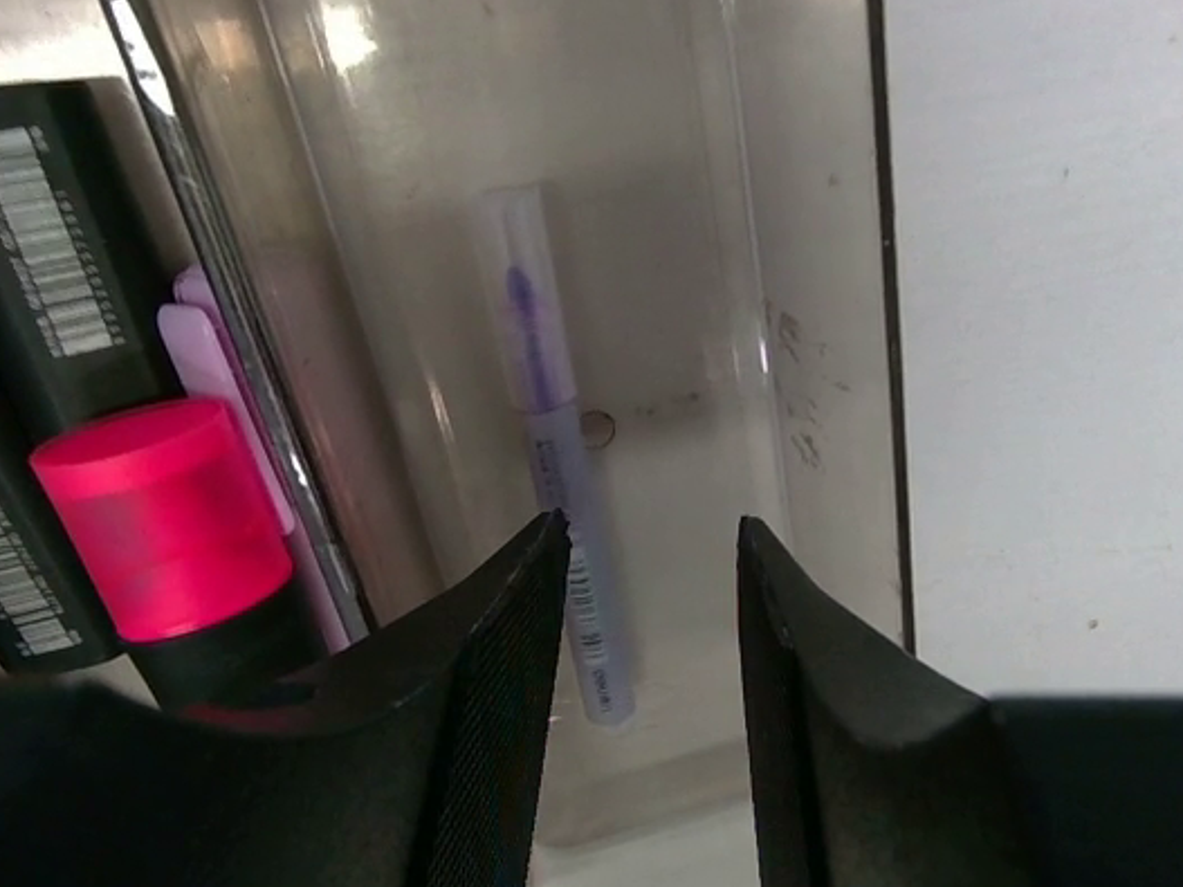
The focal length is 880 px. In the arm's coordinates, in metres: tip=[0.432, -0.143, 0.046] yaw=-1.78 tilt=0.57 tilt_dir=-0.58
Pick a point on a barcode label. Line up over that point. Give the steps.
Barcode label: pixel (37, 250)
Spot straight below the gripper: (619, 454)
Gap right in the picture ≈ -0.088 m
Gap up in the picture ≈ 0.047 m
Picture right, in the arm's axes = (cos(yaw), sin(yaw)) = (cos(-1.78), sin(-1.78)) = (-0.208, -0.978)
Picture up, in the arm's axes = (-sin(yaw), cos(yaw)) = (0.978, -0.208)
Move = gap right × picture right + gap up × picture up = -0.088 × (-0.208, -0.978) + 0.047 × (0.978, -0.208) = (0.064, 0.076) m
Goal = tip + move = (0.432, -0.143) + (0.064, 0.076) = (0.496, -0.067) m
Length of the move = √(0.064² + 0.076²) = 0.099 m
Lined up before the move (within 0.02 m)? 0.099 ≥ 0.02, so no
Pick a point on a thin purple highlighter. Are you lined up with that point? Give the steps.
Thin purple highlighter: pixel (555, 439)
Spot straight below the gripper: (619, 454)
Gap right in the picture ≈ -0.013 m
Gap up in the picture ≈ 0.005 m
Picture right, in the arm's axes = (cos(yaw), sin(yaw)) = (cos(-1.78), sin(-1.78)) = (-0.208, -0.978)
Picture up, in the arm's axes = (-sin(yaw), cos(yaw)) = (0.978, -0.208)
Move = gap right × picture right + gap up × picture up = -0.013 × (-0.208, -0.978) + 0.005 × (0.978, -0.208) = (0.008, 0.012) m
Goal = tip + move = (0.432, -0.143) + (0.008, 0.012) = (0.440, -0.131) m
Length of the move = √(0.008² + 0.012²) = 0.014 m
Lined up (within 0.02 m)? 0.014 < 0.02, so yes
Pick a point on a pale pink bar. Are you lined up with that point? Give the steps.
Pale pink bar: pixel (212, 362)
Spot straight below the gripper: (619, 454)
Gap right in the picture ≈ -0.067 m
Gap up in the picture ≈ 0.030 m
Picture right, in the arm's axes = (cos(yaw), sin(yaw)) = (cos(-1.78), sin(-1.78)) = (-0.208, -0.978)
Picture up, in the arm's axes = (-sin(yaw), cos(yaw)) = (0.978, -0.208)
Move = gap right × picture right + gap up × picture up = -0.067 × (-0.208, -0.978) + 0.030 × (0.978, -0.208) = (0.043, 0.059) m
Goal = tip + move = (0.432, -0.143) + (0.043, 0.059) = (0.475, -0.084) m
Length of the move = √(0.043² + 0.059²) = 0.073 m
Lined up (within 0.02 m)? 0.073 ≥ 0.02, so no
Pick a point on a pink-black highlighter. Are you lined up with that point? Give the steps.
Pink-black highlighter: pixel (160, 517)
Spot straight below the gripper: (619, 454)
Gap right in the picture ≈ -0.074 m
Gap up in the picture ≈ 0.009 m, after correcting for the viewing angle (in raw pixels, the point is below the landing spot)
Picture right, in the arm's axes = (cos(yaw), sin(yaw)) = (cos(-1.78), sin(-1.78)) = (-0.208, -0.978)
Picture up, in the arm's axes = (-sin(yaw), cos(yaw)) = (0.978, -0.208)
Move = gap right × picture right + gap up × picture up = -0.074 × (-0.208, -0.978) + 0.009 × (0.978, -0.208) = (0.024, 0.070) m
Goal = tip + move = (0.432, -0.143) + (0.024, 0.070) = (0.456, -0.073) m
Length of the move = √(0.024² + 0.070²) = 0.074 m
Lined up (within 0.02 m)? 0.074 ≥ 0.02, so no
